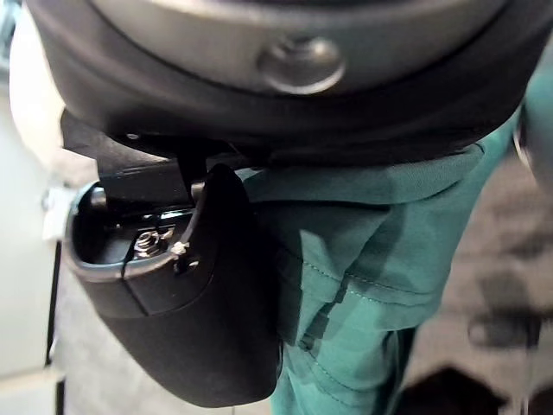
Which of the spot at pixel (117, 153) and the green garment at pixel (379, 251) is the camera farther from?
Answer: the green garment at pixel (379, 251)
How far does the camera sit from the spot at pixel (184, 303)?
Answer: 60 millimeters
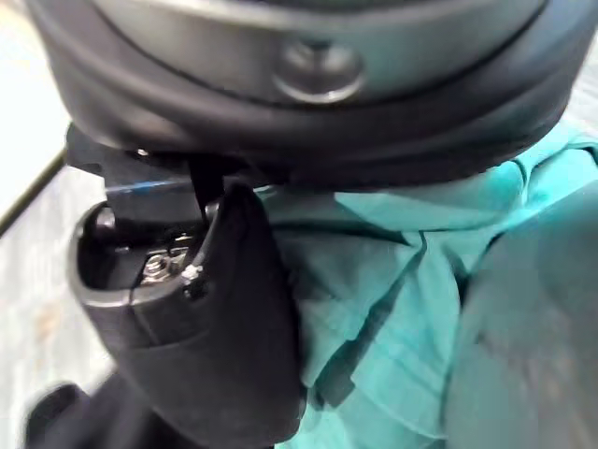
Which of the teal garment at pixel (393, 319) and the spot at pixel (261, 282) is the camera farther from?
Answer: the teal garment at pixel (393, 319)
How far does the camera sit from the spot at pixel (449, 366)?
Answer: 80 millimeters
